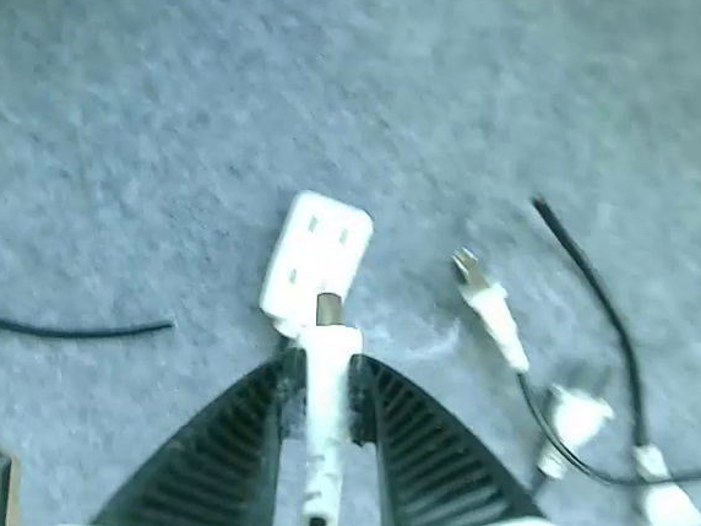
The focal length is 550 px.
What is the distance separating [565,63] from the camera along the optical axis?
0.213 m

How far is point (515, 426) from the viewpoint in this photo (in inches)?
9.42

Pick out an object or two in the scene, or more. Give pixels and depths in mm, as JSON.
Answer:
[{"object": "white outlet socket", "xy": [319, 256], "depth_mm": 210}, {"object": "white two-prong plug", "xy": [324, 397], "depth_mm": 125}]

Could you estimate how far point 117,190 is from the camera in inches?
8.80

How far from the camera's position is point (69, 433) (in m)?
0.242

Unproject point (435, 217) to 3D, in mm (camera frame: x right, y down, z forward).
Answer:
(35, -18, 224)

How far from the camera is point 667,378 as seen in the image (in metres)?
0.235

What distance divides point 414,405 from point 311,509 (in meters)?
0.032

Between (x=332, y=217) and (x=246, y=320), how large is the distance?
0.060 metres

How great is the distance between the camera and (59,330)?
234 millimetres

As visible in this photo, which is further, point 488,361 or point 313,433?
point 488,361

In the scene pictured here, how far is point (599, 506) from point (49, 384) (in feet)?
0.810

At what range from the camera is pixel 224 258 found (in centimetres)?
22.7

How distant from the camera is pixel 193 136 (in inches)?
8.62

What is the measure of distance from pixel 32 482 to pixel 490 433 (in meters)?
0.202

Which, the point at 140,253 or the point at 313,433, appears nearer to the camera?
the point at 313,433

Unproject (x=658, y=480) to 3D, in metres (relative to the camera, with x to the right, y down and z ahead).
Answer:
(0.134, 0.094, 0.236)
